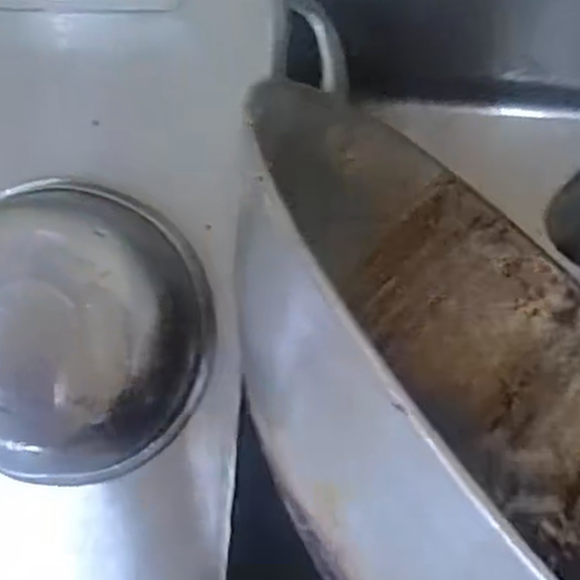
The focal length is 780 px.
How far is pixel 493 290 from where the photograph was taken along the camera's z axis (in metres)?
0.696

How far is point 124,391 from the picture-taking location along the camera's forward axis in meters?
0.457

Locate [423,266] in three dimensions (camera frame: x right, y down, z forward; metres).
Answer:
(0.111, -0.019, 0.658)

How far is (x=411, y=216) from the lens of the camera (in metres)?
0.648

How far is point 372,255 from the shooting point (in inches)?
24.35

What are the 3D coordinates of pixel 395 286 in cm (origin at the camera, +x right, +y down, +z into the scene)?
(8.5, -0.3, 63.7)

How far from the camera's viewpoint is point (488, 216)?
0.696 meters

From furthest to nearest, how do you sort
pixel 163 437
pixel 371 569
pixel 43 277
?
pixel 163 437, pixel 43 277, pixel 371 569

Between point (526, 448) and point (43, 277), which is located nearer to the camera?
point (43, 277)

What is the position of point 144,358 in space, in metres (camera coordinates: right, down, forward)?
(-0.090, 0.042, 0.477)

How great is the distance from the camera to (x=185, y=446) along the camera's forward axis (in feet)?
1.694

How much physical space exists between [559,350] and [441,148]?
242 mm

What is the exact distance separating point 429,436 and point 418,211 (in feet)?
1.440

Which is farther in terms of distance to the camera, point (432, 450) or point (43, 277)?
point (43, 277)

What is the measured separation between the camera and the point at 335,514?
30.5 centimetres

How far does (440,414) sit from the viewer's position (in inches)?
25.14

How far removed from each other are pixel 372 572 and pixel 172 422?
0.249m

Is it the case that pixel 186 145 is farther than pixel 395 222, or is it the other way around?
pixel 395 222

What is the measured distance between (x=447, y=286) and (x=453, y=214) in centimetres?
6.2

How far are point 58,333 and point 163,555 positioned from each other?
0.182 m

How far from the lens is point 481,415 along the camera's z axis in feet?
2.166

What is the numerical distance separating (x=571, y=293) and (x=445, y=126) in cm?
21.3

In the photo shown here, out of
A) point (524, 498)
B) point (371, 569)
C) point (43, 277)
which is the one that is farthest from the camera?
point (524, 498)
